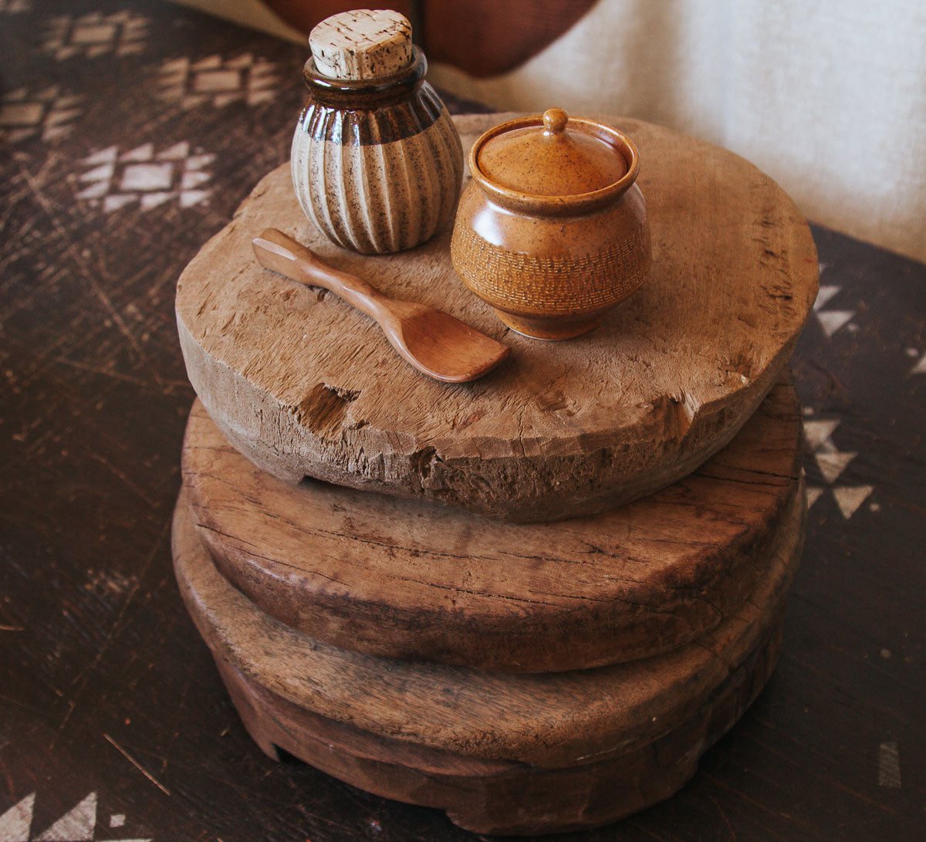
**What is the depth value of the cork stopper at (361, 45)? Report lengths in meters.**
about 0.662 m

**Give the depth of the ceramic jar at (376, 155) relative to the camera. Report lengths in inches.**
about 27.0 in

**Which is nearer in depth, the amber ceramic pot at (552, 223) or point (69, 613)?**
the amber ceramic pot at (552, 223)

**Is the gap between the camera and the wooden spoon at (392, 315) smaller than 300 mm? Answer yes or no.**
no

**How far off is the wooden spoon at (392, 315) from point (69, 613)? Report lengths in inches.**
about 14.2 in

